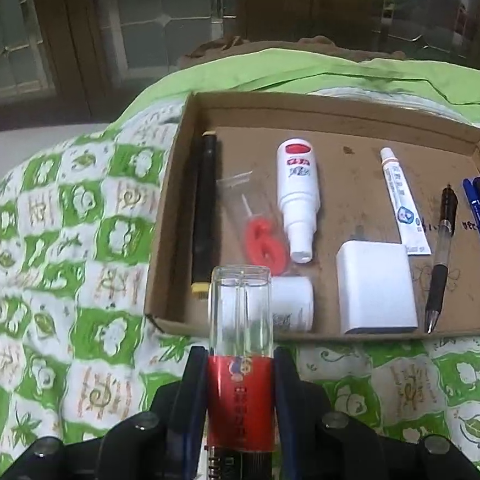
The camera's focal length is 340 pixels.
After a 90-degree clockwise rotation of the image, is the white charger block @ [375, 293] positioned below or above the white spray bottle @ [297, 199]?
below

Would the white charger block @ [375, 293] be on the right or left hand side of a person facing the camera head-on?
left

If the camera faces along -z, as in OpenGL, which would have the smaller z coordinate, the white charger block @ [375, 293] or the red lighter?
the white charger block

